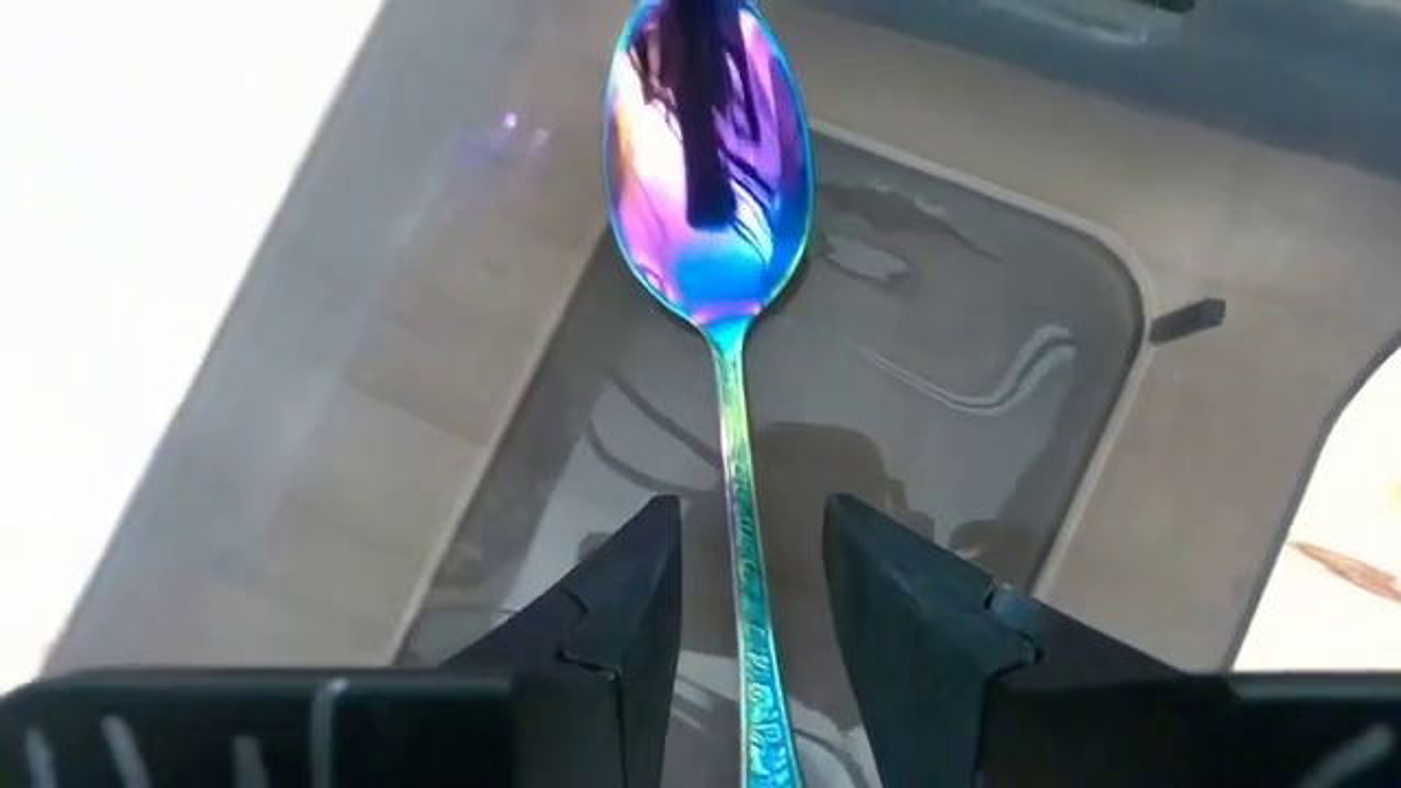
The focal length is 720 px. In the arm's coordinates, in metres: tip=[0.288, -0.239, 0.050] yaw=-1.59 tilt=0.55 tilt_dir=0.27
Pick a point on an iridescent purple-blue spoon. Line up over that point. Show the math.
Iridescent purple-blue spoon: pixel (714, 154)
Going straight down, the gripper lands at: (782, 516)
Gap right in the image ≈ -0.009 m
Gap up in the image ≈ 0.068 m
Image right, in the arm's axes = (cos(yaw), sin(yaw)) = (cos(-1.59), sin(-1.59)) = (-0.019, -1.000)
Image up, in the arm's axes = (-sin(yaw), cos(yaw)) = (1.000, -0.019)
Move = gap right · image right + gap up · image up = -0.009 · (-0.019, -1.000) + 0.068 · (1.000, -0.019) = (0.068, 0.008) m
Goal = tip + move = (0.288, -0.239) + (0.068, 0.008) = (0.356, -0.231) m
Length of the move = √(0.068² + 0.008²) = 0.068 m
Lined up to begin with (within 0.02 m)? 0.068 ≥ 0.02, so no
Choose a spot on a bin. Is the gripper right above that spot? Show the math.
Bin: pixel (986, 416)
Going straight down, the gripper lands at: (782, 516)
Gap right in the image ≈ 0.045 m
Gap up in the image ≈ 0.022 m
Image right, in the arm's axes = (cos(yaw), sin(yaw)) = (cos(-1.59), sin(-1.59)) = (-0.019, -1.000)
Image up, in the arm's axes = (-sin(yaw), cos(yaw)) = (1.000, -0.019)
Move = gap right · image right + gap up · image up = 0.045 · (-0.019, -1.000) + 0.022 · (1.000, -0.019) = (0.021, -0.045) m
Goal = tip + move = (0.288, -0.239) + (0.021, -0.045) = (0.309, -0.284) m
Length of the move = √(0.021² + (-0.045)²) = 0.050 m
Lined up (within 0.02 m)? 0.050 ≥ 0.02, so no
